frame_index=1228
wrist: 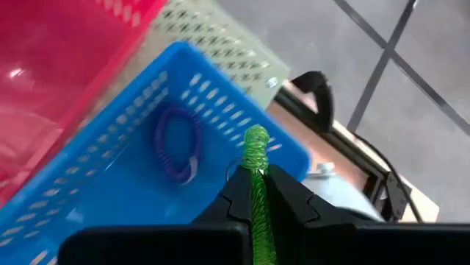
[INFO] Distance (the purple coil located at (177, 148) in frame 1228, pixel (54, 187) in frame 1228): 3 inches.
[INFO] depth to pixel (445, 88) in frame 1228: 65 inches.
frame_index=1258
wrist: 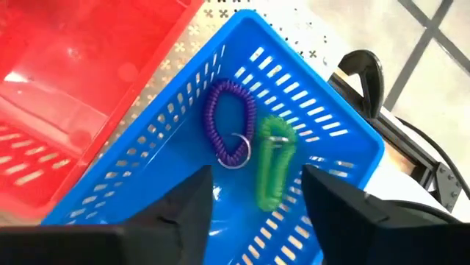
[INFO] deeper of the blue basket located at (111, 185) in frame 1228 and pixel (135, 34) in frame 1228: The blue basket located at (111, 185) in frame 1228.
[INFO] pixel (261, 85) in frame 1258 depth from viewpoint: 6 inches.
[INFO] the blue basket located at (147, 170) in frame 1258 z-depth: 6 inches.
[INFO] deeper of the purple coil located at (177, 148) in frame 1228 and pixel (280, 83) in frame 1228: Pixel (280, 83) in frame 1228.
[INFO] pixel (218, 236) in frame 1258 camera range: 6 inches.
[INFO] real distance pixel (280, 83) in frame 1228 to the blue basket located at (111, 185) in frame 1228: 6 inches.
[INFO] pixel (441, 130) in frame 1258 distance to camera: 53 inches.
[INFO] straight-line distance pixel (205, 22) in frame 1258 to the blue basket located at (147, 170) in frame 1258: 4 inches.
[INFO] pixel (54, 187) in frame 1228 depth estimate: 5 inches.
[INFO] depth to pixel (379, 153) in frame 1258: 5 inches.
